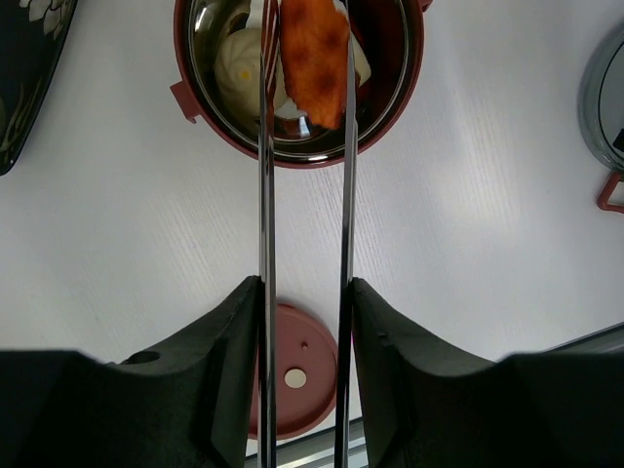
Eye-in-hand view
<question>If you measured straight from the spot at (364, 53) to the spot at (472, 293) with a ruler, what would you get? Give it in cm.</question>
<answer>24.7</answer>
<question>If you measured straight from the spot at (97, 58) to the spot at (196, 225) with a ruler, what would you get? Give it in cm.</question>
<answer>14.8</answer>
<question>If you measured straight from the spot at (407, 445) to the spot at (500, 439) with a ruler, what would you get? Give it in cm.</question>
<answer>3.3</answer>
<question>Tell me how far into the scene the spot at (500, 439) sits, measured from the camera. Give it in cm.</question>
<answer>3.8</answer>
<question>Tell me which of the spot at (407, 445) and the spot at (97, 58) sits nearer to the lens.</question>
<answer>spot at (407, 445)</answer>
<question>What's the z-distance of the spot at (426, 278) from the camera? Give it in cm.</question>
<answer>36.6</answer>
<question>Checking: how far is the spot at (472, 293) from my camera right now? Give it in cm.</question>
<answer>37.6</answer>
<question>Is the spot at (196, 225) more remote from the camera than the spot at (364, 53)? True or false?</question>
<answer>true</answer>
